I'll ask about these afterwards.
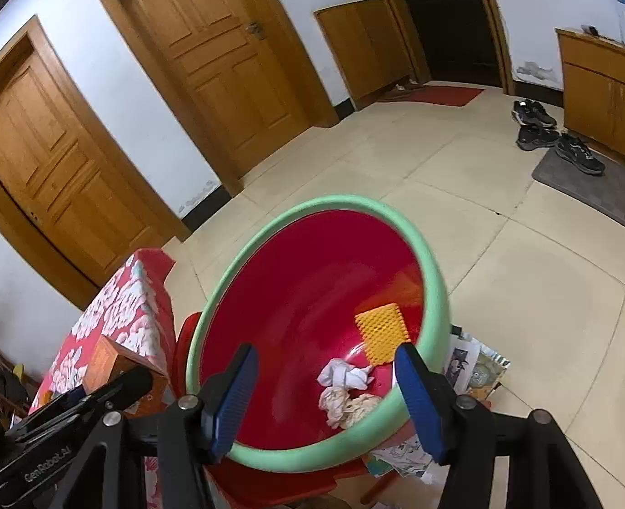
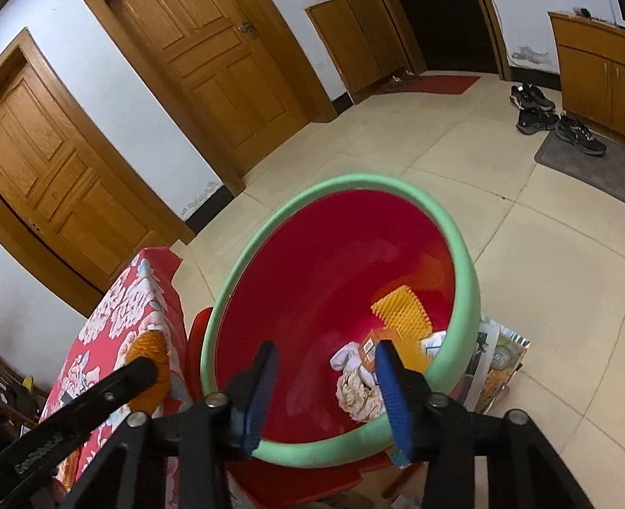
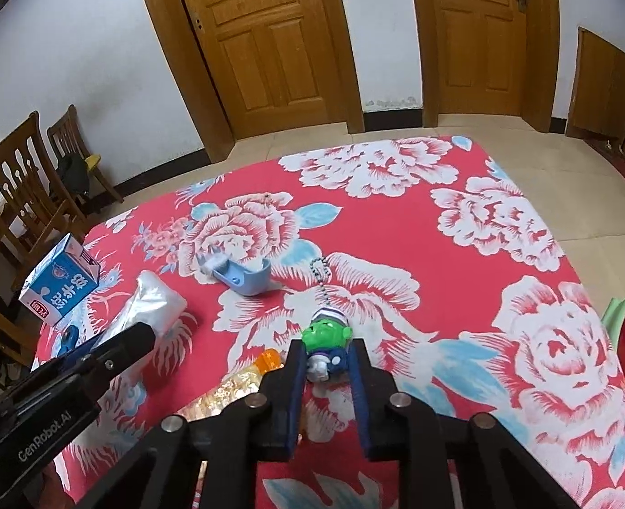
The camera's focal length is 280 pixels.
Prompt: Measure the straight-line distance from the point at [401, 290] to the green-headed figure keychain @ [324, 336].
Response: 2.4 in

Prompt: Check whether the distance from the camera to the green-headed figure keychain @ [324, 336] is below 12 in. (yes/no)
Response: yes

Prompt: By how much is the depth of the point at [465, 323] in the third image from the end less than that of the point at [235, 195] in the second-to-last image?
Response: 45.1 in

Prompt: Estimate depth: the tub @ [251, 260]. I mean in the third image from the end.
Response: 12.4 in

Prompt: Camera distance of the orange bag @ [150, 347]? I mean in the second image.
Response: 5.8 in

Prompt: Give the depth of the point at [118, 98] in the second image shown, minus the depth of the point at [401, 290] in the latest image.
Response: 37.3 in

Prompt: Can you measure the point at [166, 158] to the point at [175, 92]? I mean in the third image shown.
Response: 19.9 in

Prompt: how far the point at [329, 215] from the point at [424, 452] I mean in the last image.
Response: 7.5 in

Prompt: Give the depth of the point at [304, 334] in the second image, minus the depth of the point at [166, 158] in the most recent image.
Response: -51.4 in

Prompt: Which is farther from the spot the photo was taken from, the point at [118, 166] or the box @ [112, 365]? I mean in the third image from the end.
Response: the point at [118, 166]

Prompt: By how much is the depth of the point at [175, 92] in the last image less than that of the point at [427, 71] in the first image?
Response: 25.7 in

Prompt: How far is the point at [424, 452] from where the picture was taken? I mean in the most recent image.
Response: 2.0 in

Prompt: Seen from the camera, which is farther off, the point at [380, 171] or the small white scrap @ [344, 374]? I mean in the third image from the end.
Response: the point at [380, 171]

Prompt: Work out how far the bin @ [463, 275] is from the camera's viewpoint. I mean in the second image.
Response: 5.8 in

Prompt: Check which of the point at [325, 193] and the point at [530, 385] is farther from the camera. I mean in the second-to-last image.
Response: the point at [530, 385]

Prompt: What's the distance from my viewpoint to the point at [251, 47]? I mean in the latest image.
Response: 52.6 in

